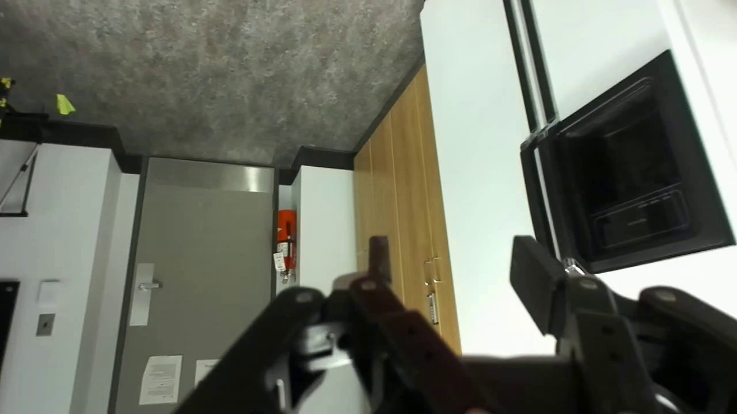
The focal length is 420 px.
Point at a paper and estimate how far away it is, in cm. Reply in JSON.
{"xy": [162, 381], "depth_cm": 277.2}
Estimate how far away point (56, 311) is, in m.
2.543
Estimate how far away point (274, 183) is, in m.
3.479
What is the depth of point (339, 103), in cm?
265.7
